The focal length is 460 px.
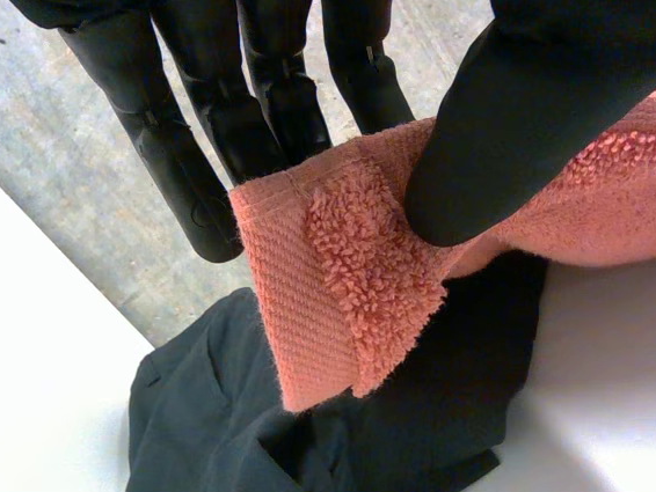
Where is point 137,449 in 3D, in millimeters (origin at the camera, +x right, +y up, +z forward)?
(-155, -166, 368)

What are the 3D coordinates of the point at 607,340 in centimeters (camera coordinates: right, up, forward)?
(13.9, -4.7, 22.0)

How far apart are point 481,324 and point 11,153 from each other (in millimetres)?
597

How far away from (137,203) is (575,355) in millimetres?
555

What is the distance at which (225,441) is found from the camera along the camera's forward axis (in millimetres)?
282

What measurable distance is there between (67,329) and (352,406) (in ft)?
1.26

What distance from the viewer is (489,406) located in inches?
8.68

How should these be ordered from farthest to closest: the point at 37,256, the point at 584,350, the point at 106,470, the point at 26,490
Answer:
the point at 37,256
the point at 106,470
the point at 26,490
the point at 584,350

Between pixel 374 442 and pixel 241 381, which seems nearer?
pixel 374 442

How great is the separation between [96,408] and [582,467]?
1.431 feet

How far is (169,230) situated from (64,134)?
0.570 feet

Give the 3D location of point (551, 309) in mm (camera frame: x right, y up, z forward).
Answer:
(129, -37, 259)

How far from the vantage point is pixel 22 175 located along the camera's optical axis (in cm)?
58.2

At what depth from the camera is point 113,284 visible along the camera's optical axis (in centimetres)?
63.0

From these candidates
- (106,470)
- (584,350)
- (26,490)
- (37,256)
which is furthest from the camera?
(37,256)

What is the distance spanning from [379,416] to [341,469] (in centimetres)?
3.6

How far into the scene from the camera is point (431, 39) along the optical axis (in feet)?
2.06

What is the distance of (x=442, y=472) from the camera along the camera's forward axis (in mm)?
210

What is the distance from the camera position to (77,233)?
60.9 cm

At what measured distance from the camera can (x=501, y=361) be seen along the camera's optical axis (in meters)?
0.24

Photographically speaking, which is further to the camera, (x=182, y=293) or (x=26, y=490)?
(x=182, y=293)

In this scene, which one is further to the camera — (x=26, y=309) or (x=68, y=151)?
(x=68, y=151)

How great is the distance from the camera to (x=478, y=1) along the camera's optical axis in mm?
610
